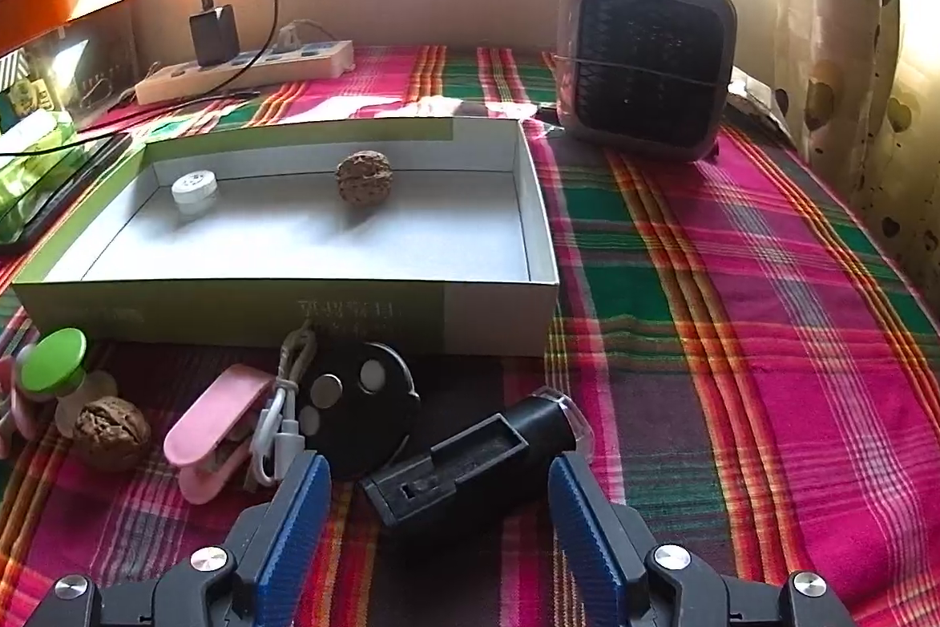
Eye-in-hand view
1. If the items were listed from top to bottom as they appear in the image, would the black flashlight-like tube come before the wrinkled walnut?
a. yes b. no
b.
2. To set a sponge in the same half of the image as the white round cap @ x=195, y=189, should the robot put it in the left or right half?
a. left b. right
a.
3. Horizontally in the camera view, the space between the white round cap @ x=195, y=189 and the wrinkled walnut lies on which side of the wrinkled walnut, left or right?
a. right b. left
b.
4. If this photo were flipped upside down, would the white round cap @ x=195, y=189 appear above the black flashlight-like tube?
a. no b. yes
a.
